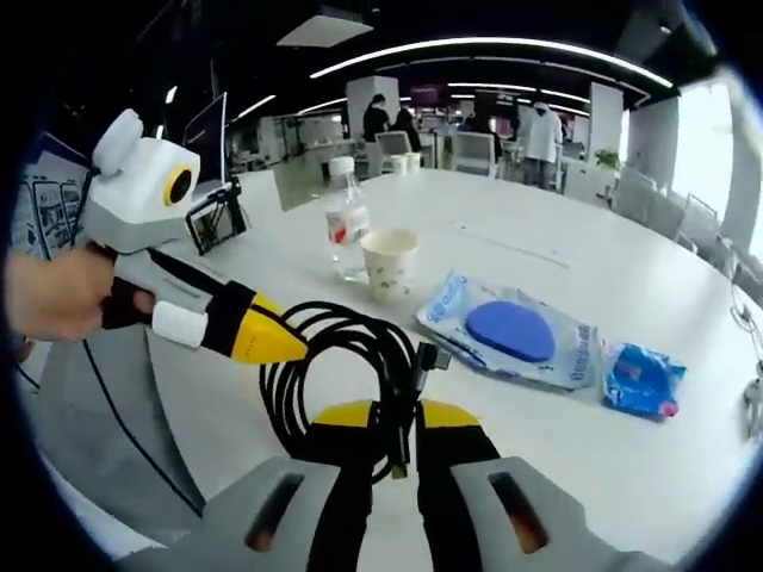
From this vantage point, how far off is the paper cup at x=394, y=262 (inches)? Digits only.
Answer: 10.9
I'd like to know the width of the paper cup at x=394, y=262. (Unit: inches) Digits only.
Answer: 2.3
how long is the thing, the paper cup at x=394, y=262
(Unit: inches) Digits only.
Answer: 3.7
